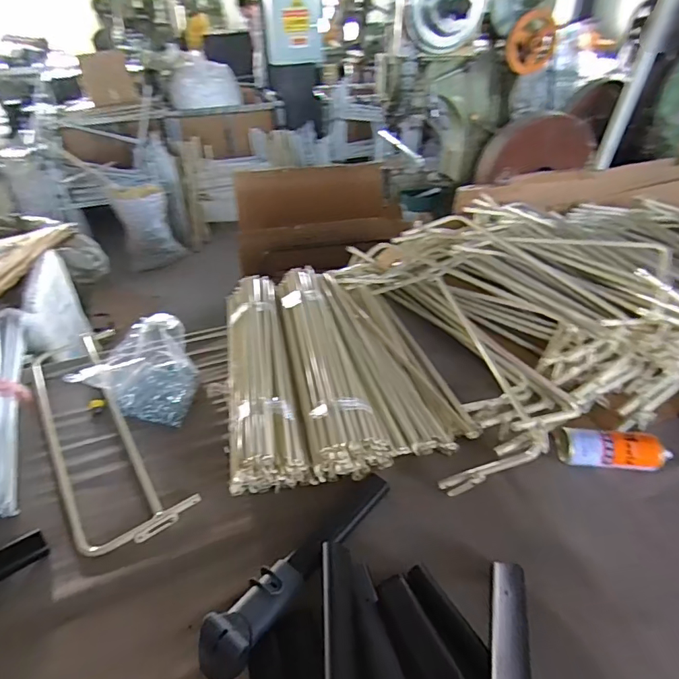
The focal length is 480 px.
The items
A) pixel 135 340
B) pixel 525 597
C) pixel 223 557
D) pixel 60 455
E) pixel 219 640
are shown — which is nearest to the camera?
pixel 219 640

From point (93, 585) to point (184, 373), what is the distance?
1.543 feet

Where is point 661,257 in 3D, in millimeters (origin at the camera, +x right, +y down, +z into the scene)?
(794, -202, 1178)

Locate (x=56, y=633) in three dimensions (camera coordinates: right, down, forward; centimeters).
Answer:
(-41.0, 42.6, 69.2)

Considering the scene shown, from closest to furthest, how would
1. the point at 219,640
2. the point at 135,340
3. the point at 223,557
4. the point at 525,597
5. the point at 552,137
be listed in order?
1. the point at 219,640
2. the point at 525,597
3. the point at 223,557
4. the point at 135,340
5. the point at 552,137

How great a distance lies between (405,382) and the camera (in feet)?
3.40

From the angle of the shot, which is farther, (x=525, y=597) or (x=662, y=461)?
(x=662, y=461)

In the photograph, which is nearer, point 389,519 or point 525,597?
point 525,597

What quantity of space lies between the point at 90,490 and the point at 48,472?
0.12 m

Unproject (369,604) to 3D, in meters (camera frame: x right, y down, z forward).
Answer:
(0.042, 0.374, 0.674)

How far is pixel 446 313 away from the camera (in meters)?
1.24

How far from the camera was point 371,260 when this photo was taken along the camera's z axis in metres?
1.50

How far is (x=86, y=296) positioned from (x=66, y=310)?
50.3cm

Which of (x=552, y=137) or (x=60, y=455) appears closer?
(x=60, y=455)

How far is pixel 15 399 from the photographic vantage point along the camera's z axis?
41.90 inches

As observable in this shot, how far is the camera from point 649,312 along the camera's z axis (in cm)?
90.6

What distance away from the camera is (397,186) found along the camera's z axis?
6.133 feet

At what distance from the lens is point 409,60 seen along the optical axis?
1.46 metres

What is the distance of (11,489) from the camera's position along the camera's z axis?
34.31 inches

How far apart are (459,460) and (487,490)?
0.298 ft

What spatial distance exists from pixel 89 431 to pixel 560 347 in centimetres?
106.2

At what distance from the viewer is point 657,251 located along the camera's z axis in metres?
1.18

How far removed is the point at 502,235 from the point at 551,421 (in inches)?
26.28
